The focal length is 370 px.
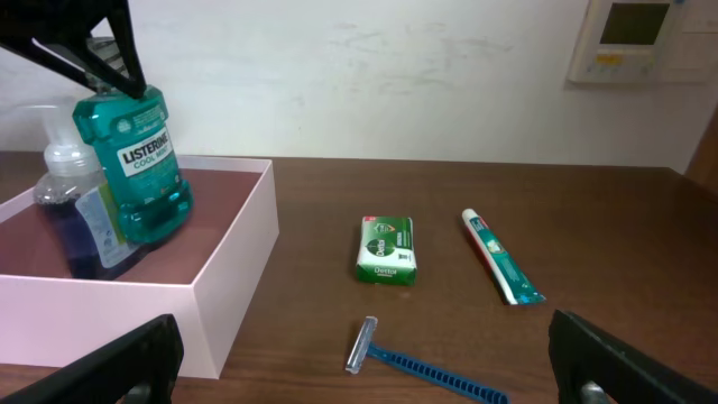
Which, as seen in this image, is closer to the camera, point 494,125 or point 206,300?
point 206,300

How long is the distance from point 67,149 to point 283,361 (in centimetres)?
25.6

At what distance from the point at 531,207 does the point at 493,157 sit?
152mm

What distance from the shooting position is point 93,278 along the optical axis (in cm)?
33.8

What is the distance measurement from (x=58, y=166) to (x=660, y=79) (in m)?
0.770

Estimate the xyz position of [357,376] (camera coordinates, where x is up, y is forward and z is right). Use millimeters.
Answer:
(-130, 268, 1)

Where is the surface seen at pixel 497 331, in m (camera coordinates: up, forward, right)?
(-0.112, 0.309, 0.121)

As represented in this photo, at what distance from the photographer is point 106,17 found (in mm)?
252

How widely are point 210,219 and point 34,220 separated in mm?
155

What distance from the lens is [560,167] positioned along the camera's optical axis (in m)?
0.621

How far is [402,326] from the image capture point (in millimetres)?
311

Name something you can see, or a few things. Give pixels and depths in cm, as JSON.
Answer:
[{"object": "teal mouthwash bottle", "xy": [140, 168], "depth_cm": 30.5}]

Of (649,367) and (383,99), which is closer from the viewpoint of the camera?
(649,367)

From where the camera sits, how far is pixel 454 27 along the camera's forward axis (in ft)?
1.717

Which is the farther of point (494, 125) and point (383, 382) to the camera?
point (494, 125)

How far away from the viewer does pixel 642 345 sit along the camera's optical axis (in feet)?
0.985

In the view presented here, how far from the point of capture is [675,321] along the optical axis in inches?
12.74

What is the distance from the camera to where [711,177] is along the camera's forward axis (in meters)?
0.585
